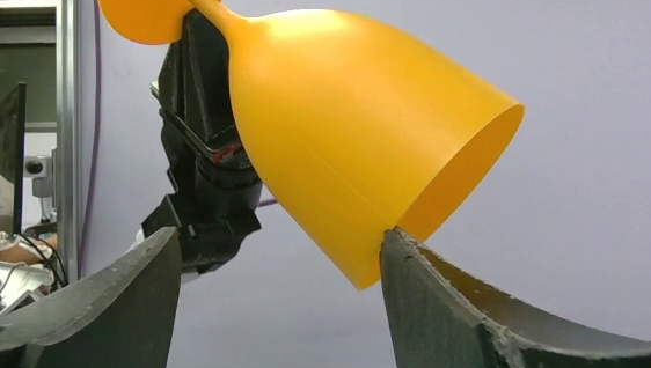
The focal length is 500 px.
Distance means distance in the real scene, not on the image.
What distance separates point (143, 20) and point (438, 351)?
209mm

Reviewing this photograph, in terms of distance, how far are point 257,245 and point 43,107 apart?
4313mm

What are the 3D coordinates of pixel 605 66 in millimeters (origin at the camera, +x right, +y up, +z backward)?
(428, 181, -800)

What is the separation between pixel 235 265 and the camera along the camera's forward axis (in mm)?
803

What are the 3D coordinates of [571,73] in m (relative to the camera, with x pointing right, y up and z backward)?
(0.377, 0.171, -0.800)

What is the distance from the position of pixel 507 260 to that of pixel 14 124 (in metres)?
0.758

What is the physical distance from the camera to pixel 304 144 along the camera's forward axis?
0.162 m

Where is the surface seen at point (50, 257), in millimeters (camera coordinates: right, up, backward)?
(-439, -118, -764)

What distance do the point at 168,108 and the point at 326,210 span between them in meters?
0.195

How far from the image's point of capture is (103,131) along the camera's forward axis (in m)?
0.788

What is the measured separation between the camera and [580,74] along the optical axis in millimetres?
800

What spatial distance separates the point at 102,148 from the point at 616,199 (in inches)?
32.15

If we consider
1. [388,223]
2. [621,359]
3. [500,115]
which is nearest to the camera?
[621,359]

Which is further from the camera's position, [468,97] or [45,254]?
[45,254]

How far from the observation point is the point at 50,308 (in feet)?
0.272

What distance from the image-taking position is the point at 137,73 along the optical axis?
787 mm

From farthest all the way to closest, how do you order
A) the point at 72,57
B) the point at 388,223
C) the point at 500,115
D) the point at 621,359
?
the point at 72,57, the point at 500,115, the point at 388,223, the point at 621,359

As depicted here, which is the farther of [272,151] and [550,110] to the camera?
[550,110]

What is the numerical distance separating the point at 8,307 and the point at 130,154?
287 mm

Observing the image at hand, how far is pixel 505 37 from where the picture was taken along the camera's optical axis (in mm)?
796

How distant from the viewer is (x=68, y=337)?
2.74 inches

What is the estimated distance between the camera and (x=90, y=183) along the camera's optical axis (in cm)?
78.4

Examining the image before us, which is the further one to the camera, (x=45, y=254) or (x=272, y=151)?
(x=45, y=254)
